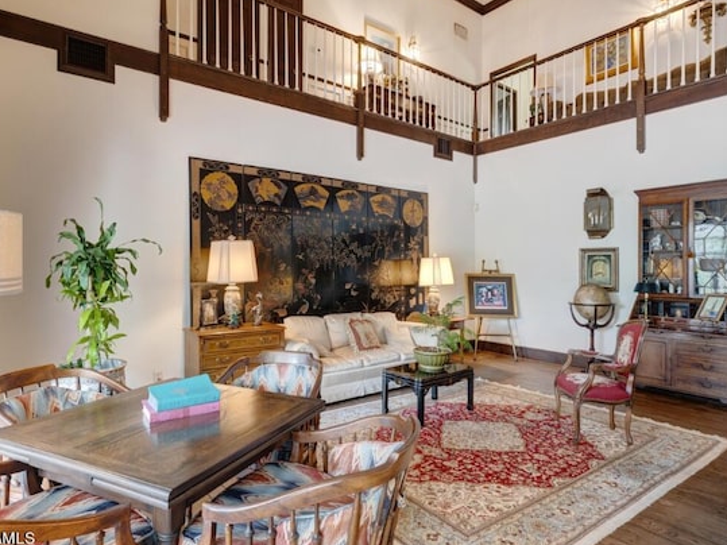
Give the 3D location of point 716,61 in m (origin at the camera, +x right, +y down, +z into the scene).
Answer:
(4.69, -2.80, 6.00)

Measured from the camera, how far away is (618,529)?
7.91 ft

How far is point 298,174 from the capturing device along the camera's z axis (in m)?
5.32

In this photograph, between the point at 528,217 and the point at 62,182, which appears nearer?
the point at 62,182

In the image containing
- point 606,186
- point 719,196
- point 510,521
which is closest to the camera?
point 510,521

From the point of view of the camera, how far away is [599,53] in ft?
24.5

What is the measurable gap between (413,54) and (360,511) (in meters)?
8.37

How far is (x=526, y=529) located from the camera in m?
2.36

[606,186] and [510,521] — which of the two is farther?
[606,186]

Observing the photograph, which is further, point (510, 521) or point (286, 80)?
point (286, 80)

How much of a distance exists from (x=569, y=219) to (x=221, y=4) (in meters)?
5.62

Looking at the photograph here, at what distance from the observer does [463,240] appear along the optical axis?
747 cm

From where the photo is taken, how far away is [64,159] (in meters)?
3.76

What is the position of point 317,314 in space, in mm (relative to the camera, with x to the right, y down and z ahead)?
(-588, 541, 5487)

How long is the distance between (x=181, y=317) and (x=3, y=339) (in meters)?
1.45

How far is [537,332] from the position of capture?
22.3 feet

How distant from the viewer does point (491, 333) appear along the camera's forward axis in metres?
7.25

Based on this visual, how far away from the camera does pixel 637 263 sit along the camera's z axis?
18.6ft

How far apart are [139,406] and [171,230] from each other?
9.55ft

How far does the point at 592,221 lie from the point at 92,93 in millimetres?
6070

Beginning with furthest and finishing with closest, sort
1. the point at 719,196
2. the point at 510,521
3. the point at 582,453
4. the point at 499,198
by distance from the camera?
the point at 499,198 > the point at 719,196 > the point at 582,453 > the point at 510,521

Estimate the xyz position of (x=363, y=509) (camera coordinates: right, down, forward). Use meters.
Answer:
(0.00, 0.65, 1.18)

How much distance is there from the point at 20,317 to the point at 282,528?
11.7 feet
